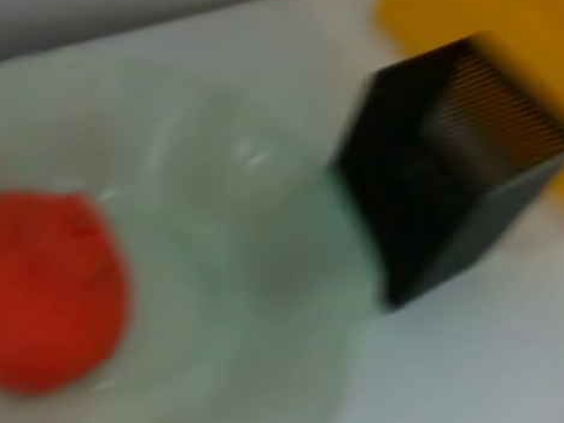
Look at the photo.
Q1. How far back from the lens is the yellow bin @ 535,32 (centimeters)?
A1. 43.4 cm.

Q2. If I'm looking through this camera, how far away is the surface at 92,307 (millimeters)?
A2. 313 mm.

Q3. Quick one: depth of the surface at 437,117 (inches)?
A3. 15.7 in.

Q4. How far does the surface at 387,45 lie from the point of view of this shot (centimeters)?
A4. 53.5 cm.

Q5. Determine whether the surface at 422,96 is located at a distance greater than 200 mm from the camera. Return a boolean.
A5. True

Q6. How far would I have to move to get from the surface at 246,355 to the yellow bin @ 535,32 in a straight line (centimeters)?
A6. 25.1 cm.

